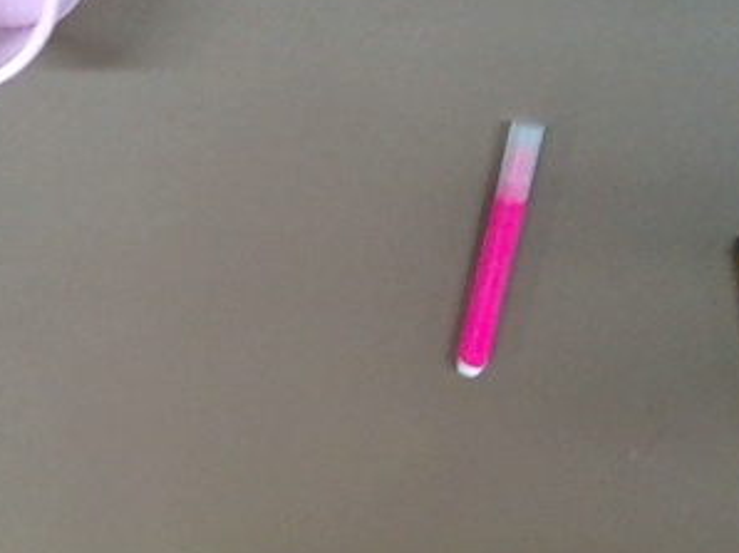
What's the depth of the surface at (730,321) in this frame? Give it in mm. 521 millimeters, roughly.
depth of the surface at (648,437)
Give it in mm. Around 548 millimeters.
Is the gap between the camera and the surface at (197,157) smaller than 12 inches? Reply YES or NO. NO
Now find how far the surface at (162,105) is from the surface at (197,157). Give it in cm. Close to 2.9 centimeters.
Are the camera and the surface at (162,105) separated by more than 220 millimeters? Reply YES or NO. YES
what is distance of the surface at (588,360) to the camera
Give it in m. It's roughly 0.525 meters from the lens.
